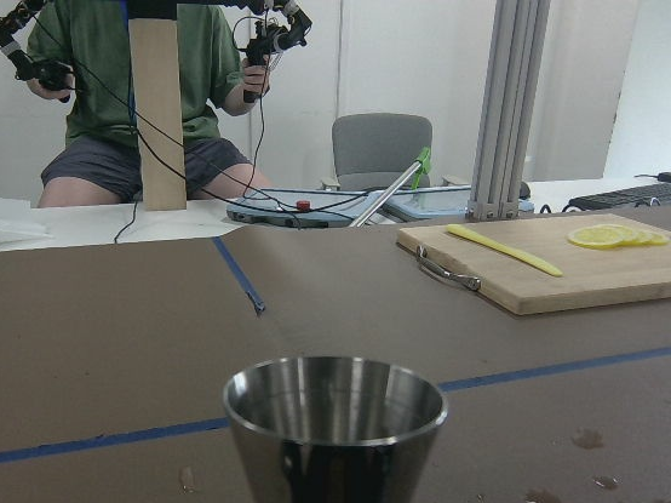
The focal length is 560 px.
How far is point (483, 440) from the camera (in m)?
0.326
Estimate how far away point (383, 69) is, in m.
2.649
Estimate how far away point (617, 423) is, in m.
0.342
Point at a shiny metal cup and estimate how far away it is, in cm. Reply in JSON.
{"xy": [347, 455], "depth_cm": 15.7}
